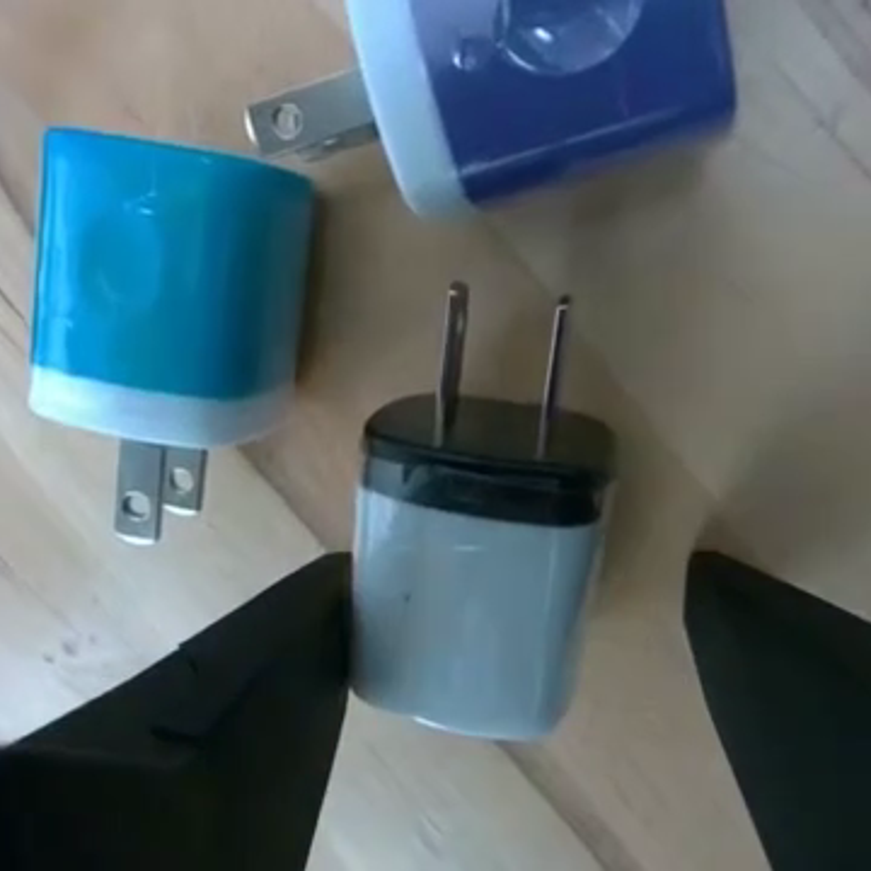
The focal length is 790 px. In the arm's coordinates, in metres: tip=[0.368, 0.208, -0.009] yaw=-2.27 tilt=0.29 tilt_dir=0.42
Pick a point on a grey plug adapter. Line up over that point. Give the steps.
Grey plug adapter: pixel (480, 564)
Where the gripper would land: (529, 579)
Gap right in the image ≈ 0.000 m
Gap up in the image ≈ 0.013 m
Image right, in the arm's axes = (cos(yaw), sin(yaw)) = (cos(-2.27), sin(-2.27)) = (-0.644, -0.765)
Image up, in the arm's axes = (-sin(yaw), cos(yaw)) = (0.765, -0.644)
Move = gap right × image right + gap up × image up = 0.000 × (-0.644, -0.765) + 0.013 × (0.765, -0.644) = (0.010, -0.008) m
Goal = tip + move = (0.368, 0.208) + (0.010, -0.008) = (0.378, 0.200) m
Length of the move = √(0.010² + (-0.008)²) = 0.013 m
Lined up already (within 0.02 m)? 0.013 < 0.02, so yes
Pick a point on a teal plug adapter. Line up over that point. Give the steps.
Teal plug adapter: pixel (172, 289)
Where the gripper would land: (529, 579)
Gap right in the image ≈ -0.034 m
Gap up in the image ≈ 0.041 m
Image right, in the arm's axes = (cos(yaw), sin(yaw)) = (cos(-2.27), sin(-2.27)) = (-0.644, -0.765)
Image up, in the arm's axes = (-sin(yaw), cos(yaw)) = (0.765, -0.644)
Move = gap right × image right + gap up × image up = -0.034 × (-0.644, -0.765) + 0.041 × (0.765, -0.644) = (0.053, 0.000) m
Goal = tip + move = (0.368, 0.208) + (0.053, 0.000) = (0.421, 0.208) m
Length of the move = √(0.053² + 0.000²) = 0.053 m
Lined up already (within 0.02 m)? 0.053 ≥ 0.02, so no
